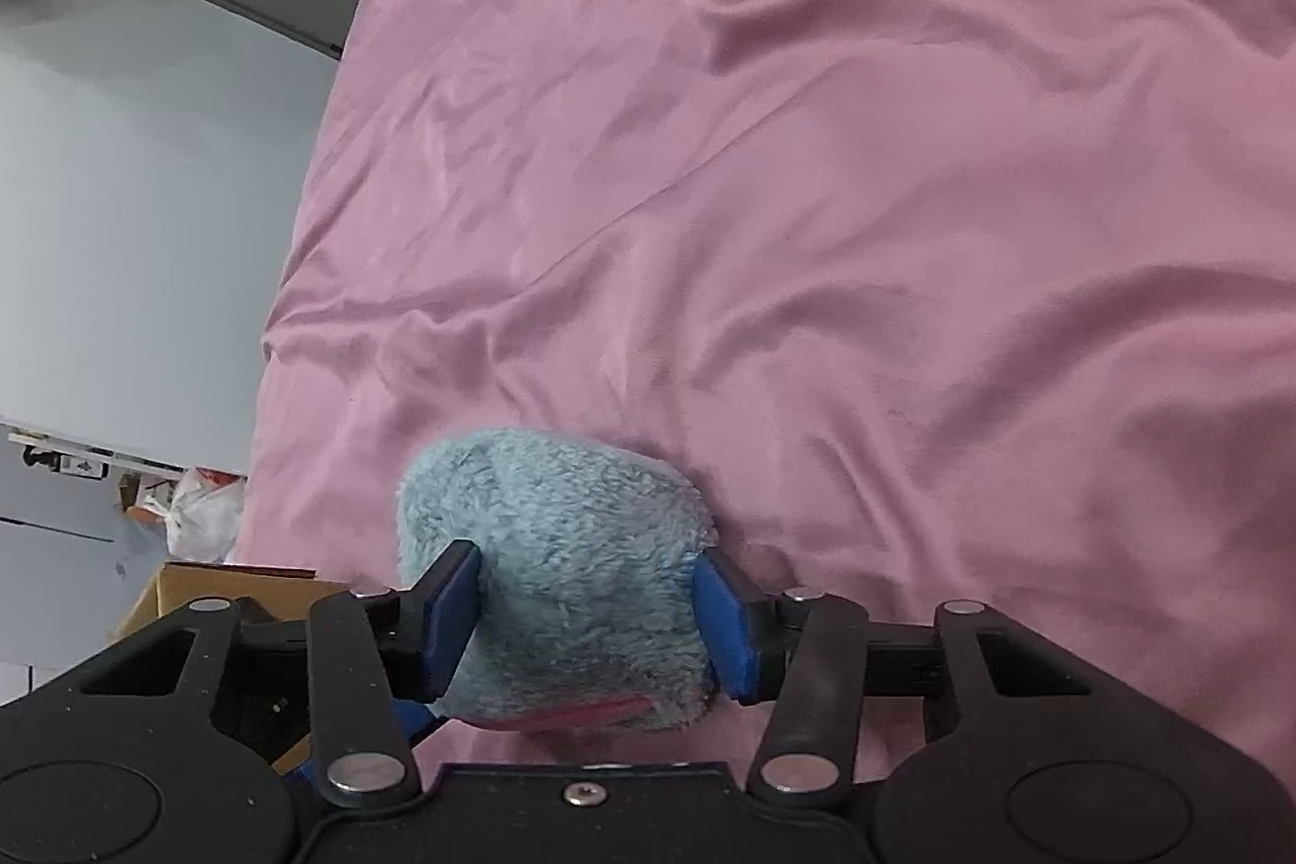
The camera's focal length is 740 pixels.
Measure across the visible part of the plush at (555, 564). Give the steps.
True size ~ 6.1 cm
Endpoints: (554, 729), (556, 433)
Size in pixels = sqrt((556 - 554)**2 + (729 - 433)**2) = 296 px
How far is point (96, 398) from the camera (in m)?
1.07
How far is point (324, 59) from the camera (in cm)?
138.8
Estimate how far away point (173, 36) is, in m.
1.15
